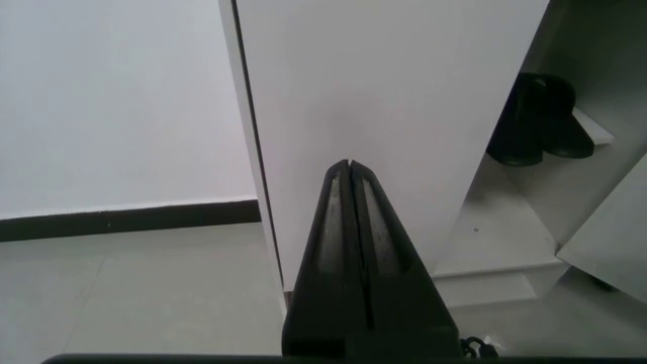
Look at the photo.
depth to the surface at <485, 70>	311 millimetres
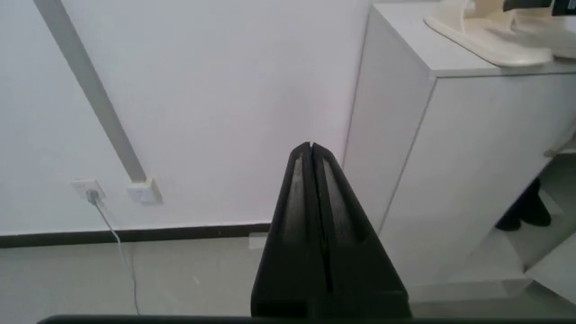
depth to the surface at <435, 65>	386 millimetres
